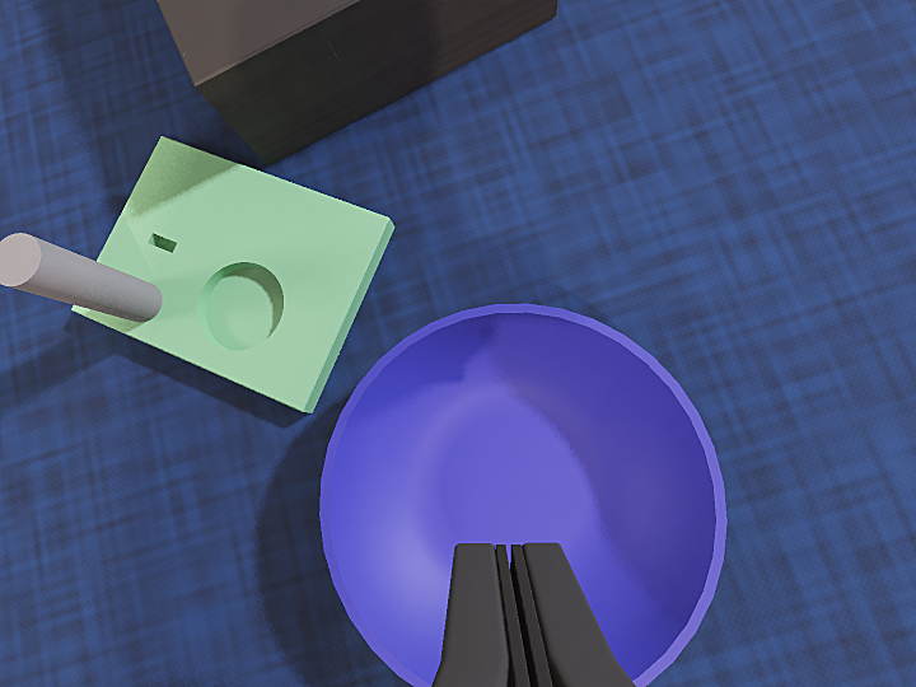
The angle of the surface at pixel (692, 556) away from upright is 30 degrees.
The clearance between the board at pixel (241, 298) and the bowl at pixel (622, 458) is 1.1 inches.
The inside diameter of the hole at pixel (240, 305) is 1.4 inches.
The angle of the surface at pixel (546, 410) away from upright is 89 degrees.
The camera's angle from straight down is 11 degrees.
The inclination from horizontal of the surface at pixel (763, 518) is 0 degrees.
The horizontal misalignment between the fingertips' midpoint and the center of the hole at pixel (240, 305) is 5.0 inches.
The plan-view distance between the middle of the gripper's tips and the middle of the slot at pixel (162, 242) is 6.7 inches.
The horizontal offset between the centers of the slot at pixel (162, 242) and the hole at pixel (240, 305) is 1.7 inches.
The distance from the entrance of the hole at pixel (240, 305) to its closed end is 0.2 inches.
